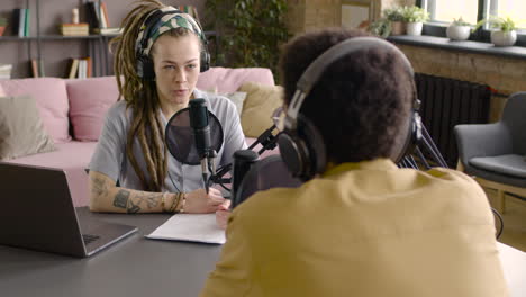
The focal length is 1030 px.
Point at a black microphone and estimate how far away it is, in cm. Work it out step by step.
Pixel: (202, 137)
Edge pixels: (197, 98), (207, 192)
Size in the image = √((207 − 197)² + (192 − 98)²) = 95 px
Physical size ≈ 20.7 cm
Distance = focal length × physical size ÷ size in the image = 1030 × 20.7 ÷ 95 = 224.4 cm
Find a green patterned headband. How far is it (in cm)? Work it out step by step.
Pixel: (165, 26)
Edge pixels: (137, 37), (192, 18)
Size in the image = √((192 − 137)² + (37 − 18)²) = 58 px
Physical size ≈ 14.8 cm
Distance = focal length × physical size ÷ size in the image = 1030 × 14.8 ÷ 58 = 262.8 cm
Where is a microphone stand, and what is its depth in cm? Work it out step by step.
Pixel: (265, 145)
Edge pixels: (210, 182), (275, 129)
Size in the image = √((275 − 210)² + (182 − 129)²) = 84 px
Physical size ≈ 18.0 cm
Distance = focal length × physical size ÷ size in the image = 1030 × 18.0 ÷ 84 = 220.7 cm
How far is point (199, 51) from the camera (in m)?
2.717
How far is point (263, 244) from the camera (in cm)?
159.8
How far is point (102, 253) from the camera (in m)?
2.195
